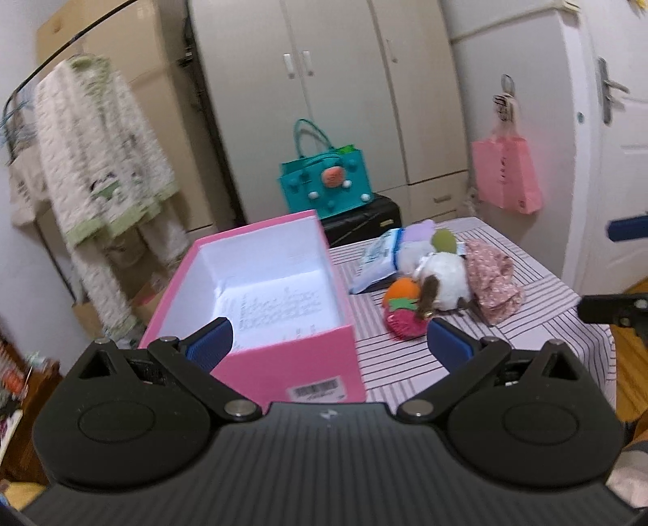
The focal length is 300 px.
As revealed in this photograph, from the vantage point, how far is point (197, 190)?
1169mm

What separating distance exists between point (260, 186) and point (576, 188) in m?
1.107

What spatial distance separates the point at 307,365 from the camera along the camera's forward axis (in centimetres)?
22.6

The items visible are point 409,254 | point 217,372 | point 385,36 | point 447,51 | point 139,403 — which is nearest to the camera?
point 139,403

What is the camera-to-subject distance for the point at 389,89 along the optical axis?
41.89 inches

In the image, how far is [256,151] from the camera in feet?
3.467

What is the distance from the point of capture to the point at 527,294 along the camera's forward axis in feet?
1.093

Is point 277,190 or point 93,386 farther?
point 277,190

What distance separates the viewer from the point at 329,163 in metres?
0.950

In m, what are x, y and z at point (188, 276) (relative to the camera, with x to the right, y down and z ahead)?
(-0.194, 0.037, 0.393)

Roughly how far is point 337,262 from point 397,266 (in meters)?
0.144

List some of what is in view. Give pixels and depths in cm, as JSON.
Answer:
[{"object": "open pink box", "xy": [307, 356], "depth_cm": 22.1}, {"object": "red strawberry toy", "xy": [405, 323], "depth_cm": 30.9}, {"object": "orange toy", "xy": [400, 289], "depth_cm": 35.8}, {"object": "pink floral cloth", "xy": [491, 278], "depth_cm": 28.8}, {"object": "blue-white packet", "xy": [378, 259], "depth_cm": 43.2}, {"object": "white plush", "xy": [445, 275], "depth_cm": 32.1}]

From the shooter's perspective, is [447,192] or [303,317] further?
[447,192]

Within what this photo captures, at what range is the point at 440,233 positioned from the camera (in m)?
0.413

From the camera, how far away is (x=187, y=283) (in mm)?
381

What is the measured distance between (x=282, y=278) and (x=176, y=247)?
34.16 inches

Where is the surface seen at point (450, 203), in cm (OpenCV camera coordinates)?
(58.7, -22.3, 133.9)

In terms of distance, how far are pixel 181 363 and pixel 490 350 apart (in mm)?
93
